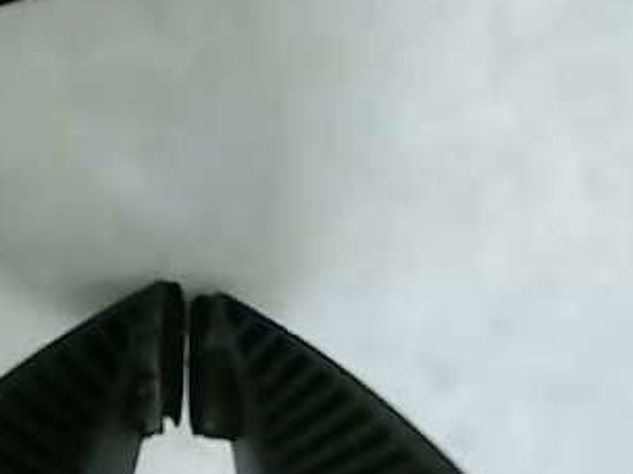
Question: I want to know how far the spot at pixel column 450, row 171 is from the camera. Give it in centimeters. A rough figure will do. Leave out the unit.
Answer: 11

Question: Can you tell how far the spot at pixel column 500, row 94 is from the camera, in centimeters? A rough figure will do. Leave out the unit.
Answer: 11

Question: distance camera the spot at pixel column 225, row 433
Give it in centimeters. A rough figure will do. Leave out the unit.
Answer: 11

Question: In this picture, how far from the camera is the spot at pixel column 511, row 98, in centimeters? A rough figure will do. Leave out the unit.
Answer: 11

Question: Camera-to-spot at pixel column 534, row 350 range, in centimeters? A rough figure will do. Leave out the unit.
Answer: 13

